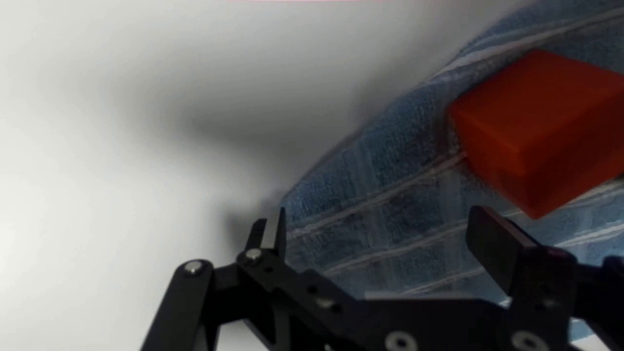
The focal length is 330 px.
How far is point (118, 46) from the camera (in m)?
0.139
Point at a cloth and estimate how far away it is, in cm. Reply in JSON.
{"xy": [385, 204], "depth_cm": 19.1}
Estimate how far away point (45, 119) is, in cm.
15.0
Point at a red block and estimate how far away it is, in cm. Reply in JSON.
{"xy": [531, 131], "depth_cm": 13.4}
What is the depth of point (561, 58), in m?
0.148
